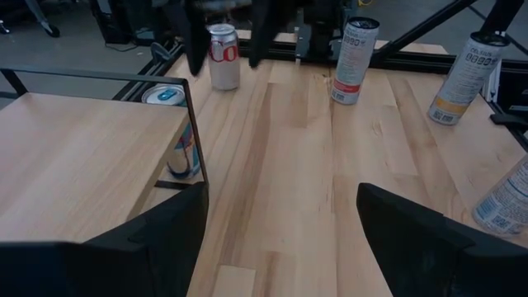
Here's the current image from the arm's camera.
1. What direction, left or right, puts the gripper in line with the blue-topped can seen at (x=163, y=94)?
left
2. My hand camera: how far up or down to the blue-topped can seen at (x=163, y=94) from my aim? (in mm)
up 8 mm
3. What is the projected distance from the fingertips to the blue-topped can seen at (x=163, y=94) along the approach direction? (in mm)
241 mm
